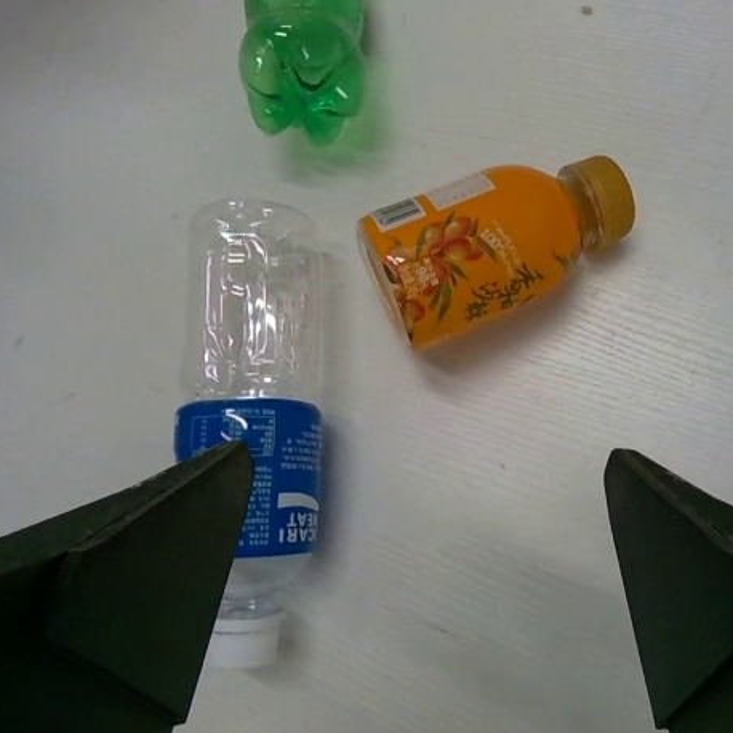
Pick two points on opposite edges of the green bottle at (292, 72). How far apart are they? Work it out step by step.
Real size ≈ 5.9 cm
Edge pixels: (240, 72), (364, 72)
Size in pixels = 364 - 240 = 124 px
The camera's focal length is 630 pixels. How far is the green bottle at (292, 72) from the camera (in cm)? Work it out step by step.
Depth = focal length × real size / size in pixels = 630 × 5.9 / 124 = 30.0 cm
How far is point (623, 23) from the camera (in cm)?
33.1
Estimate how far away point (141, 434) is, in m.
0.347
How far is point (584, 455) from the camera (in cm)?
29.4
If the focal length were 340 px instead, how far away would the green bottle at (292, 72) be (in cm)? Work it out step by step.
Depth = focal length × real size / size in pixels = 340 × 5.9 / 124 = 16.2 cm
